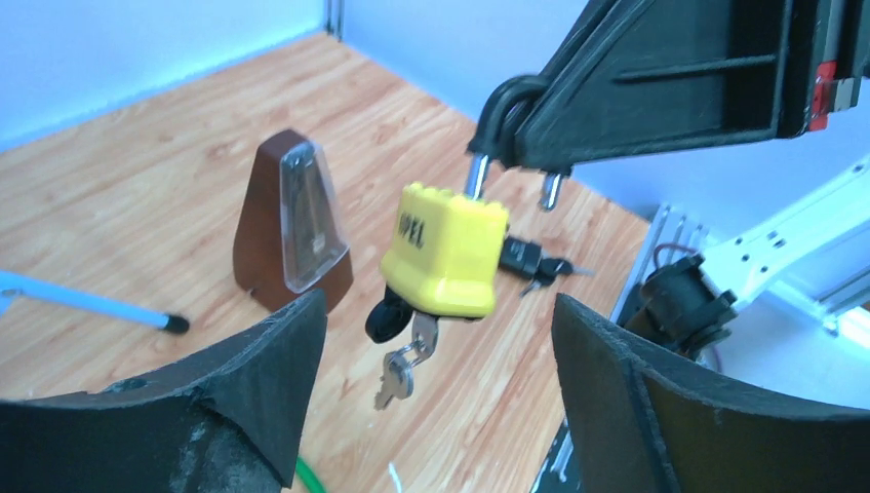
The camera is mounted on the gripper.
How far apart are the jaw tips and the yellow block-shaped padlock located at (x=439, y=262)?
approx. 0.8 inches
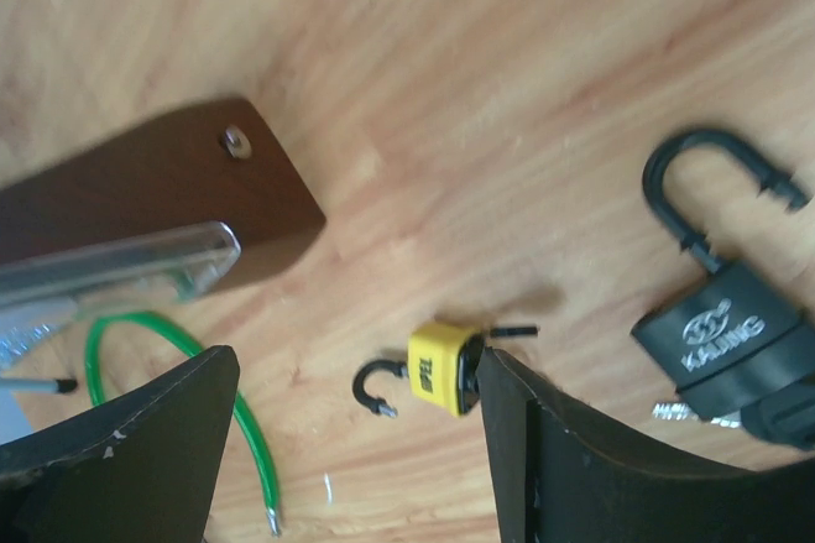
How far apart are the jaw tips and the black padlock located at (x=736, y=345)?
approx. 6.2 inches
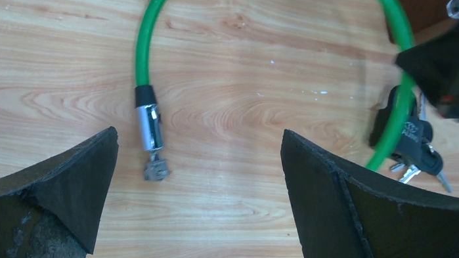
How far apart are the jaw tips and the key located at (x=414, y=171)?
approx. 12.4 inches
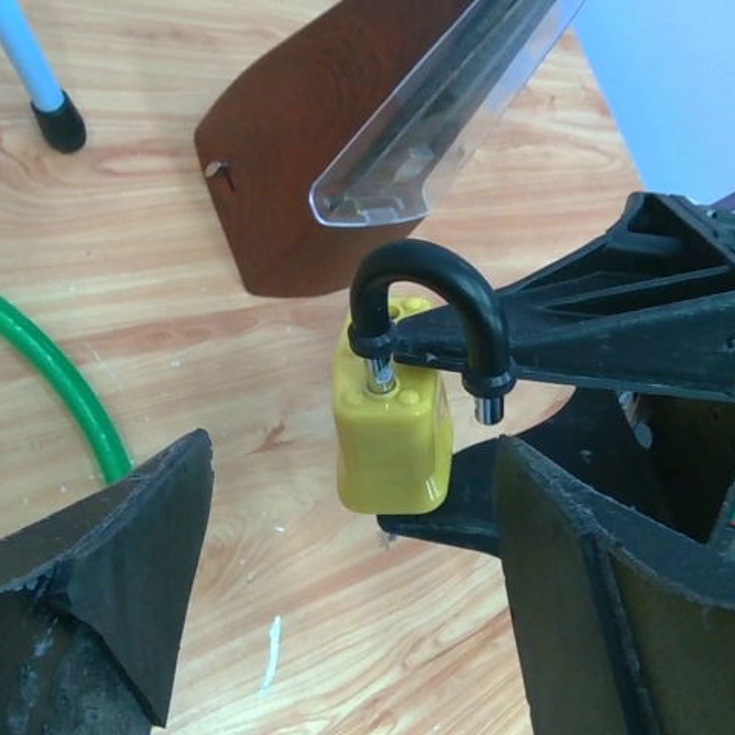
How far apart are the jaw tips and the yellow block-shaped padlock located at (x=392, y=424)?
approx. 0.4 inches
